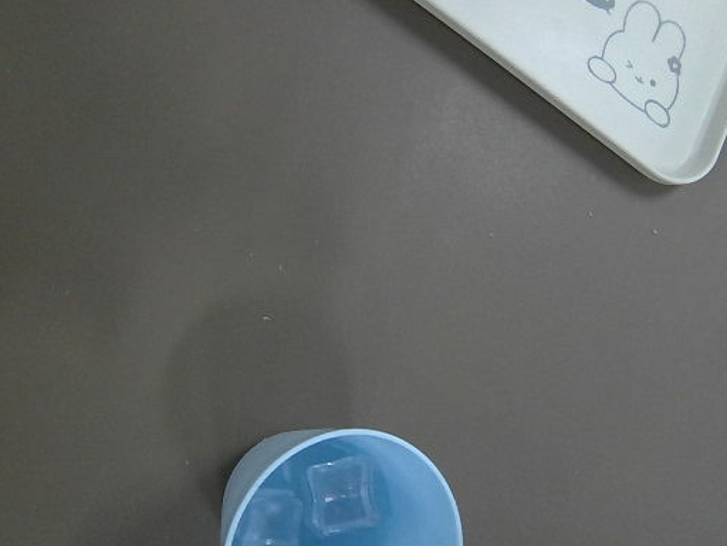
Question: Who's closer to the camera, point (12, 502) or point (439, 188)?
Answer: Point (12, 502).

Question: In this picture, how far from the camera is point (156, 529)?
Answer: Approx. 261 millimetres.

Question: Camera-to-point (722, 482) range?
Answer: Approx. 350 millimetres.

Question: depth from camera for point (632, 344)
Answer: Approx. 341 millimetres.

Question: Is point (641, 74) more remote from the camera than point (94, 330)? Reply YES or NO.
Answer: YES.

Question: How far is point (641, 74) from point (156, 529)?
Answer: Approx. 330 millimetres.

Question: Please give distance of point (439, 188) from point (94, 330).
Answer: Approx. 164 millimetres.

Question: Now find how far point (12, 502) is from point (632, 344).
Answer: Approx. 289 millimetres.

